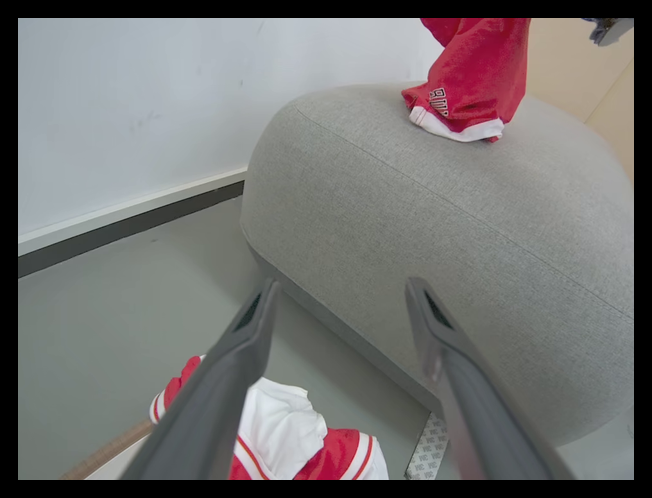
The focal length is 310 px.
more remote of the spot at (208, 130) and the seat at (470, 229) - the spot at (208, 130)
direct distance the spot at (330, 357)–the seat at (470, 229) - 32 centimetres
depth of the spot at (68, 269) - 51 centimetres
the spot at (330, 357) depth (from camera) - 53 centimetres
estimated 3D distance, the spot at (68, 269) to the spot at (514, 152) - 70 centimetres
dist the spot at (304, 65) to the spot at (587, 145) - 59 centimetres
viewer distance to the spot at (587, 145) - 54 centimetres
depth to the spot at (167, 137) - 56 centimetres
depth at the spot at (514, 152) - 40 centimetres
